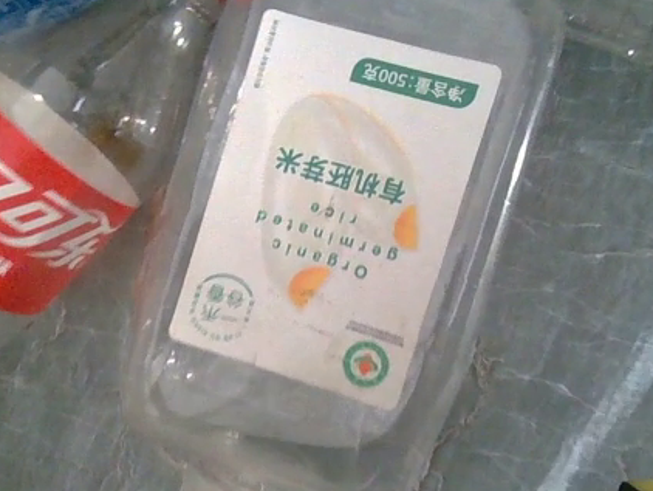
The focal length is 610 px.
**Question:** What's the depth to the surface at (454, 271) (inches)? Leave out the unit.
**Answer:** 5.8

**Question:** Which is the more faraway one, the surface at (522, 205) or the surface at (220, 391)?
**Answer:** surface at (522, 205)

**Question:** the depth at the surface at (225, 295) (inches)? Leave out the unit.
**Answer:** 5.9

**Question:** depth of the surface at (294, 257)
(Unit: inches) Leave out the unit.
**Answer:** 5.9

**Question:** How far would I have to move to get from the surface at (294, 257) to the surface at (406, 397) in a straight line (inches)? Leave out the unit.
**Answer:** 1.7

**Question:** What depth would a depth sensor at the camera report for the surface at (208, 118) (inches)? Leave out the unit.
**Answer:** 6.1

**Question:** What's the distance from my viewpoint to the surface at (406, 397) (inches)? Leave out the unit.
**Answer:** 5.7

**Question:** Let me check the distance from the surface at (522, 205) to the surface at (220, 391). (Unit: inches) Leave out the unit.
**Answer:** 4.4

